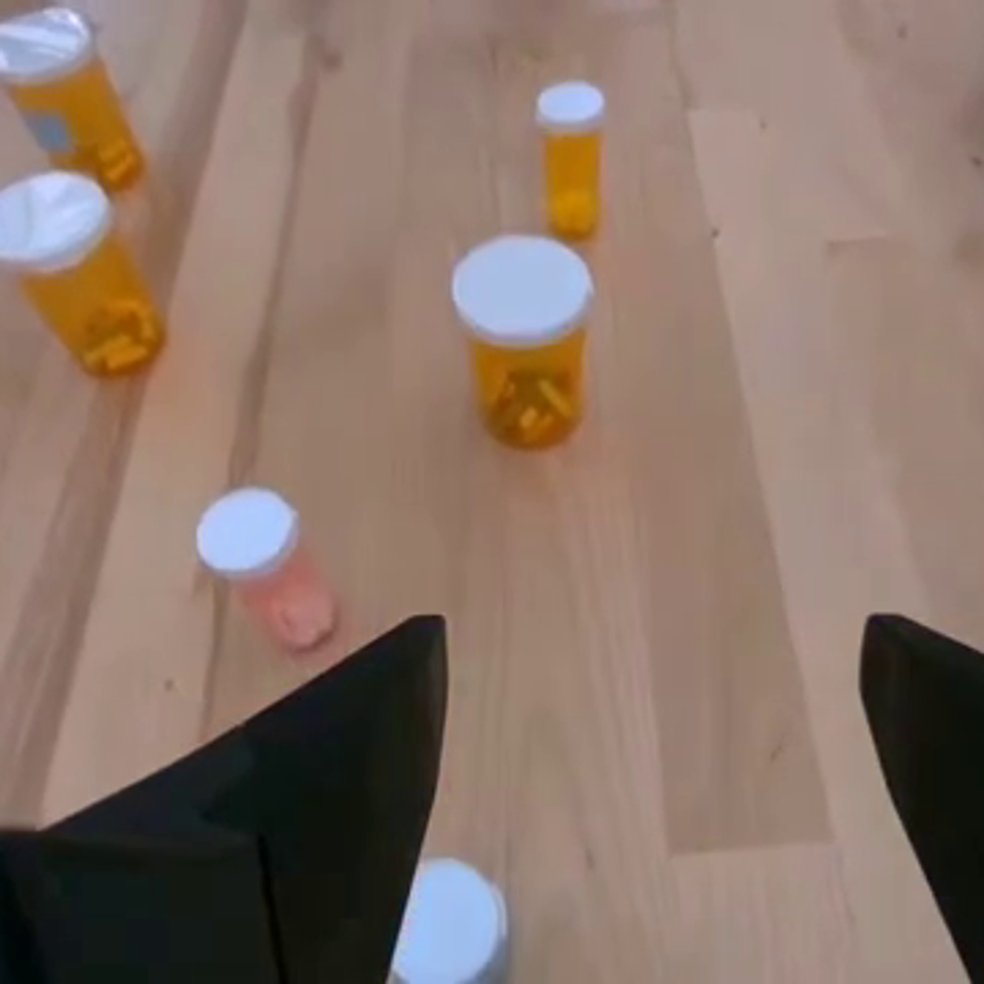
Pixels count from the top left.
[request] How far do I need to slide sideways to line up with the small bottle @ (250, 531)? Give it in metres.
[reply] left by 0.098
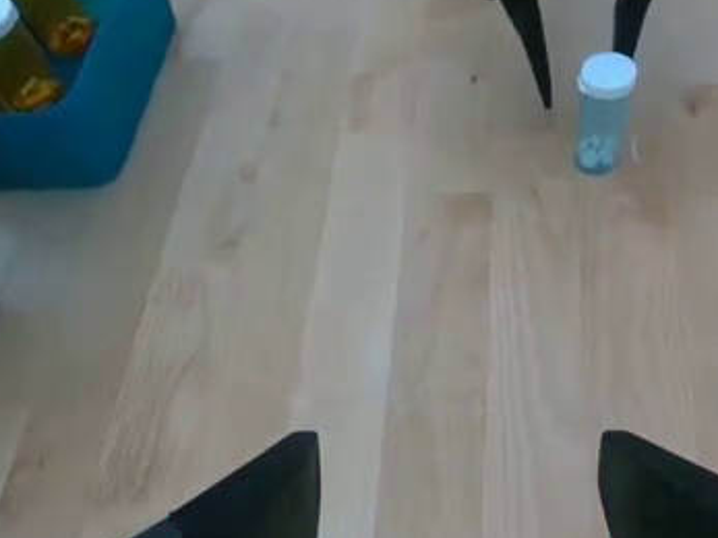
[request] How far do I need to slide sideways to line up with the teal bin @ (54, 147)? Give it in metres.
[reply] left by 0.213
